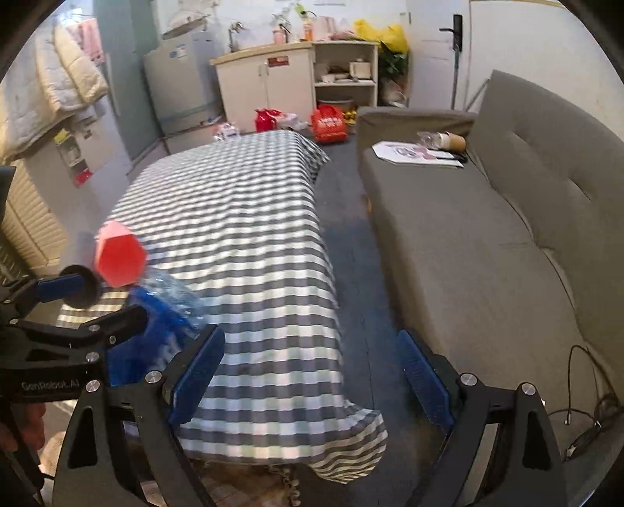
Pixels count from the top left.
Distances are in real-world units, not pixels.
The segment joining the spot at pixel (183, 202) and the spot at pixel (156, 250) has a length of 0.10 m.
The segment joining the spot at pixel (163, 247) and the spot at pixel (111, 199) has a length of 1.34 m.
The segment joining the spot at pixel (224, 196) and the spot at pixel (232, 127) has a length of 1.59 m.
The camera sees the spot at pixel (183, 202) at a depth of 0.33 m.
